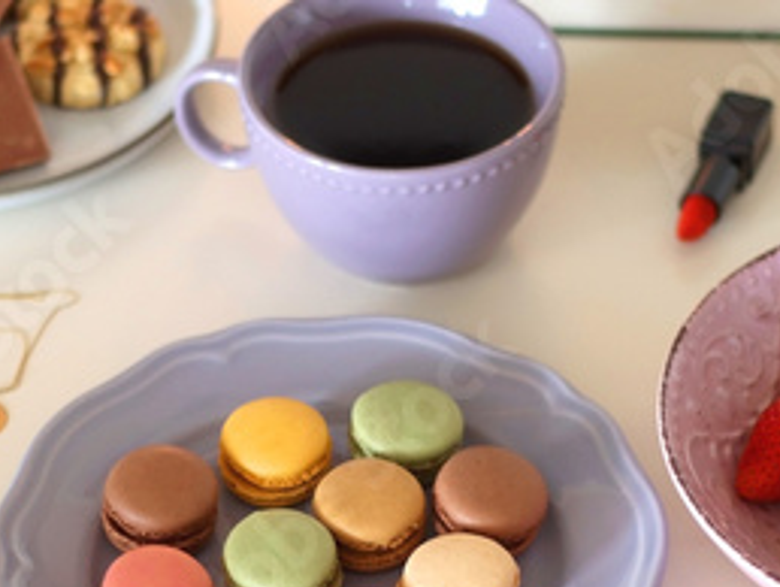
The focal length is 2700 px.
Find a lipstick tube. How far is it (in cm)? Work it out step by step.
Location: (724, 158)
Opposite edges: (684, 240), (754, 95)
Apparent size = sqrt((754 - 684)^2 + (240 - 95)^2) = 161 px
True size: about 6.5 cm
Depth = focal length * true size / apparent size = 2700 * 6.5 / 161 = 109.0 cm
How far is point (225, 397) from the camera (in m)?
1.018
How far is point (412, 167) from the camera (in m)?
1.014
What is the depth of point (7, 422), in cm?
102.9
